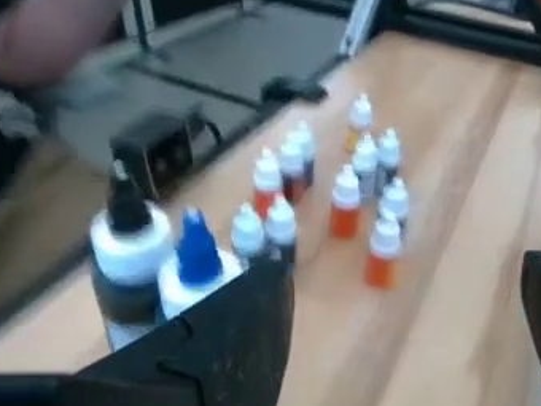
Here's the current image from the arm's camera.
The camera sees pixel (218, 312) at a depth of 7.9cm.
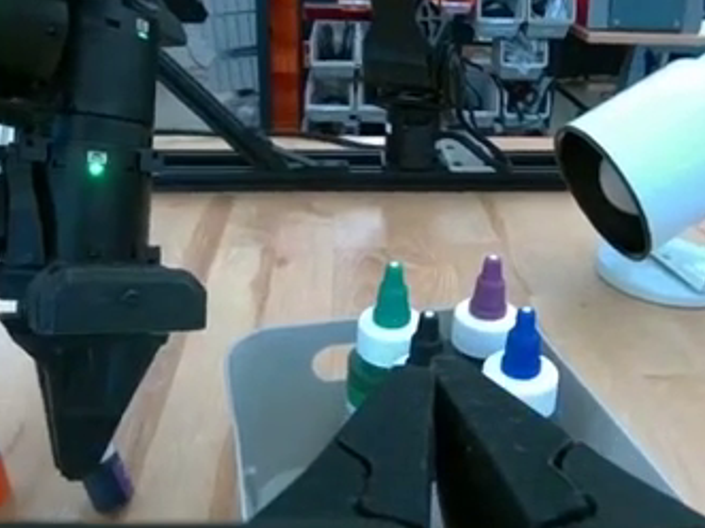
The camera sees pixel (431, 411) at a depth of 8.4cm.
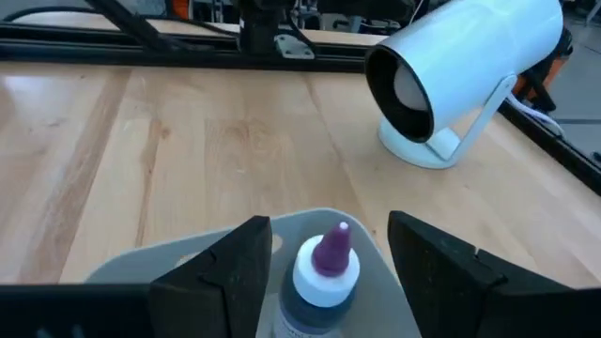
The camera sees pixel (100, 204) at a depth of 24.5cm.
